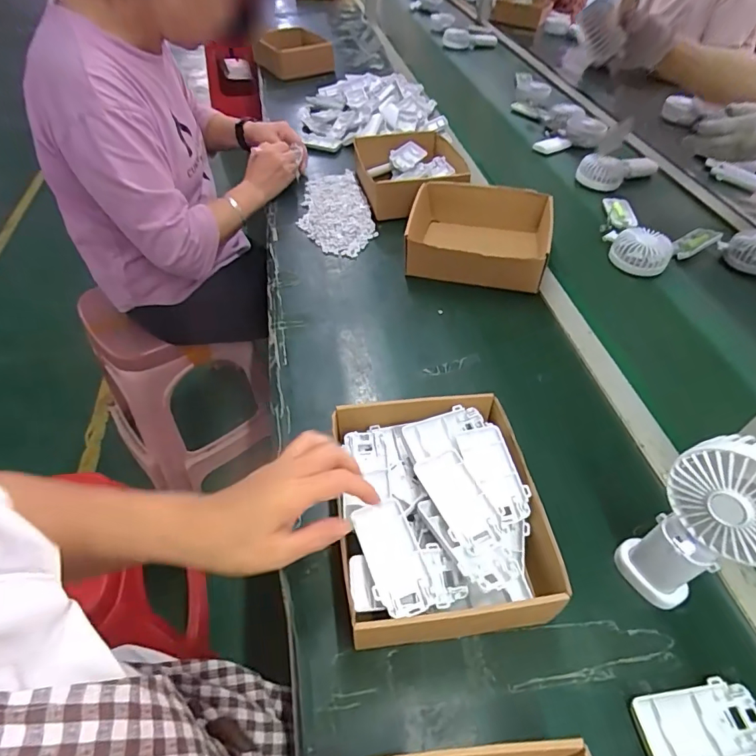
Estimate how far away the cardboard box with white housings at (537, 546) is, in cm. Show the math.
Opposite edges: (434, 396), (465, 636)
Actual size ≈ 22.9 cm
Size in the image = √((465 − 434)² + (636 − 396)²) = 242 px
Focal length ≈ 470 px
Depth = focal length × actual size ÷ size in the image = 470 × 22.9 ÷ 242 = 44.5 cm
